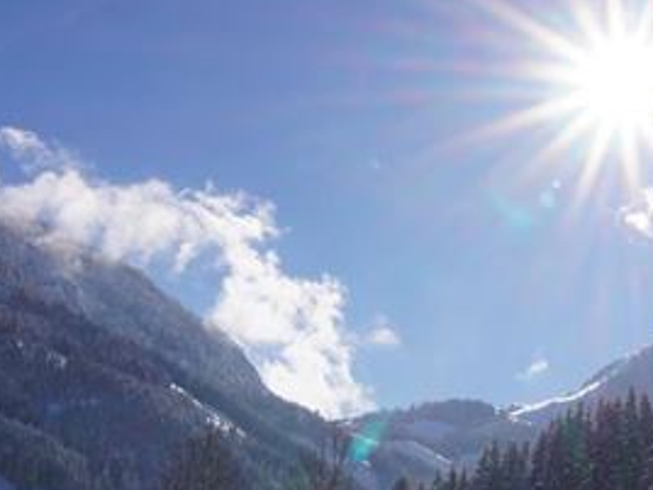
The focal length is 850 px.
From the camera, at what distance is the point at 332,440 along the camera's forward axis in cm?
3487

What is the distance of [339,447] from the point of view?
33.7m

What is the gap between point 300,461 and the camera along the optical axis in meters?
35.9

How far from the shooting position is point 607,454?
7274 cm

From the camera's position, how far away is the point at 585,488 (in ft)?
235

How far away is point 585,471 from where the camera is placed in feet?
237

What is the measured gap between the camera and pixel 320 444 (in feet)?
121

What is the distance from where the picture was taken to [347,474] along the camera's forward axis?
36861 mm

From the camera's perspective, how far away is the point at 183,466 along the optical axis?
33.2 metres
